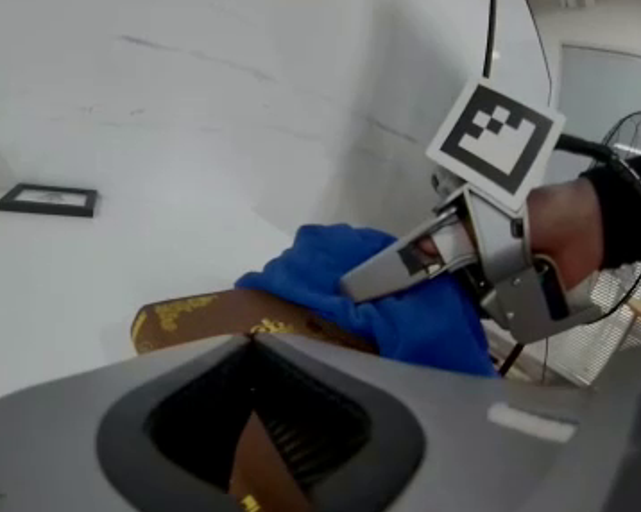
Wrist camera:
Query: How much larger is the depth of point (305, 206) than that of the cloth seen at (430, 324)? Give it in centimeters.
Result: 55.3 cm.
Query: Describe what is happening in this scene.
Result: A person's hand, wearing a metal gripper device with a black-and-white square marker, is pressing a blue cloth against a brown object with gold decoration. The gripper carrying the camera is in the foreground, with the brown object at its opening. Behind them is a plain white surface with a small dark-framed item on it.
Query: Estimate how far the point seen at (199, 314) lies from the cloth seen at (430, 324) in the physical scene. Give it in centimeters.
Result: 15.5 cm.
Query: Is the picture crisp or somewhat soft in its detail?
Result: Somewhat soft and slightly blurry
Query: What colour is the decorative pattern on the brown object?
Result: Gold
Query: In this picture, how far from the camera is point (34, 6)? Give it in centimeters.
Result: 14.8 cm.
